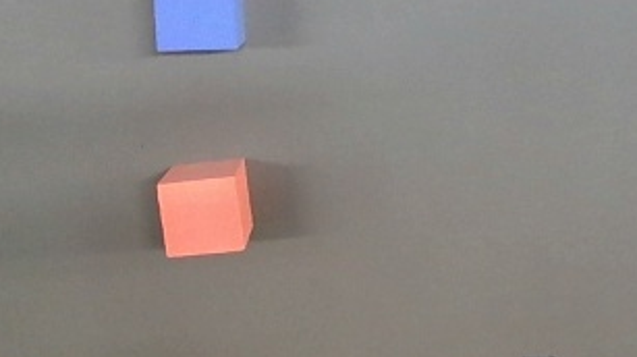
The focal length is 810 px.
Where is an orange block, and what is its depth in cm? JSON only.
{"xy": [200, 194], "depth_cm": 62.5}
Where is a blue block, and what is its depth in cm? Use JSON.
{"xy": [196, 1], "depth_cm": 59.8}
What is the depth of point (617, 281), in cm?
69.5
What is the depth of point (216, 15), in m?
0.60
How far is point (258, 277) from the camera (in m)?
0.70
